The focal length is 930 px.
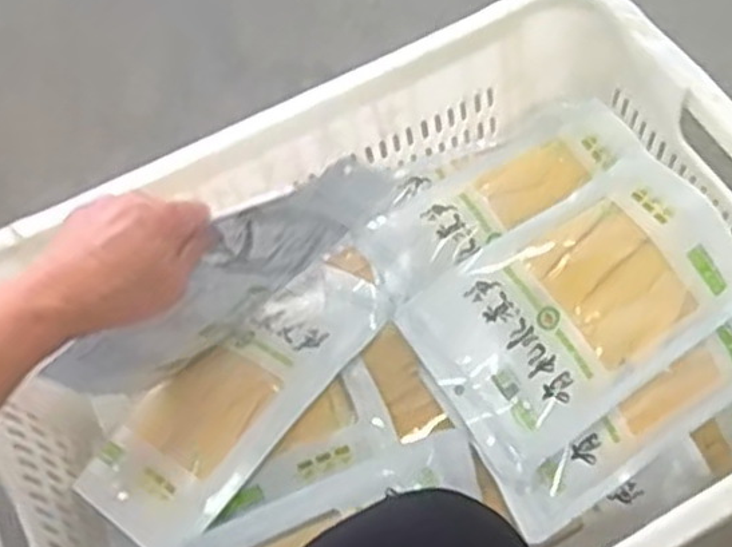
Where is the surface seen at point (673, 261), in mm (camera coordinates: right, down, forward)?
(237, -9, 696)

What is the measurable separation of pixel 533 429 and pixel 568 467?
3.7 centimetres

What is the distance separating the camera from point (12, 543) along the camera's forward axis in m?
0.61

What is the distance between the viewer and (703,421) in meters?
0.70

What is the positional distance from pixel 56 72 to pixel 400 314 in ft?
1.99

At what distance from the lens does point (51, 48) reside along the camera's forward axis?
111.0 cm

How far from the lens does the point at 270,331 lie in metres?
0.73

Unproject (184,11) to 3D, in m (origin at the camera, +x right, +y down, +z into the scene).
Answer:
(-0.203, -0.294, 1.043)

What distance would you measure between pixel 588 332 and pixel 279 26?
22.09 inches

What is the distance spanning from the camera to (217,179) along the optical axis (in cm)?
72.9

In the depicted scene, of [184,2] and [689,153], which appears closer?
[689,153]

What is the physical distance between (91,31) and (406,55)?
533 millimetres

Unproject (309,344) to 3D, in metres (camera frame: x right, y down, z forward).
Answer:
(-0.042, 0.054, 0.720)

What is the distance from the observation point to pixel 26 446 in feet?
2.32

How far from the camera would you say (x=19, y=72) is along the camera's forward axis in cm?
110.0

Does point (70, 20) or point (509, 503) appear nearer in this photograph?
point (509, 503)

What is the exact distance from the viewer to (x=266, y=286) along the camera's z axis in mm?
690

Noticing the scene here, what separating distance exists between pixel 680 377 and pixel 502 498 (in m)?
0.17

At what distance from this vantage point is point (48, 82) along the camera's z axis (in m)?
1.12

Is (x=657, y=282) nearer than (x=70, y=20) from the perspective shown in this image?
Yes

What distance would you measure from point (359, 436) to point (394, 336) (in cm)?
9.2

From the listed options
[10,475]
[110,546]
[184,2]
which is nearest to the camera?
[10,475]

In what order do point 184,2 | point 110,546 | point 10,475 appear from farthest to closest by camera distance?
point 184,2, point 110,546, point 10,475
